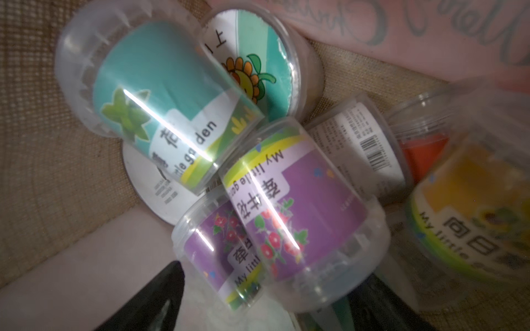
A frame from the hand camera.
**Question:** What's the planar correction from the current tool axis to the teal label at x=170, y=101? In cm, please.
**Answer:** 4.0 centimetres left, 7.5 centimetres up.

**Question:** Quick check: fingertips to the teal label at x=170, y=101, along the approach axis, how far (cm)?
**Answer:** Approx. 1.8 centimetres.

